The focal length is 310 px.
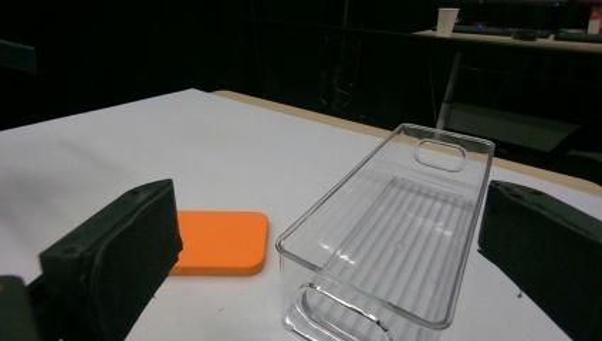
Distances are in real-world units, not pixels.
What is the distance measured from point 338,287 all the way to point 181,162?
12.78 inches

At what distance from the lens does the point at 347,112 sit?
219.6cm

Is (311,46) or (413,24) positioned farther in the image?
(311,46)

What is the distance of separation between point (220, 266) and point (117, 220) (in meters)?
0.197

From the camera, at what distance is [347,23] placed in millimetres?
2011

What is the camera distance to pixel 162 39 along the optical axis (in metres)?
1.112

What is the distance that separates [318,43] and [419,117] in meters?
0.759

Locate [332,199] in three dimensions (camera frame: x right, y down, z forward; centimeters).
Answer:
(2.5, 2.3, 23.5)

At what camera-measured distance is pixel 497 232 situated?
0.079 metres

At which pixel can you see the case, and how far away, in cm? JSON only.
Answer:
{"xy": [222, 242], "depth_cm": 27.0}

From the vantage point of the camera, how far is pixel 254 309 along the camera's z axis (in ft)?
0.742

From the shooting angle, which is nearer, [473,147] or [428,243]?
[428,243]

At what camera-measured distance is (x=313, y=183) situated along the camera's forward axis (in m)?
0.382

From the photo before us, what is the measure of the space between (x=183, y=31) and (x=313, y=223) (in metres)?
1.225

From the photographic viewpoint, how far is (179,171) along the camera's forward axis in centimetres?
40.2

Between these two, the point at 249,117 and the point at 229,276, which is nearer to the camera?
the point at 229,276

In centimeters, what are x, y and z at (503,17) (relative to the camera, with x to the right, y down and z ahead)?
(102.8, -77.0, 154.9)

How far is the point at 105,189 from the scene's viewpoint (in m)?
0.360
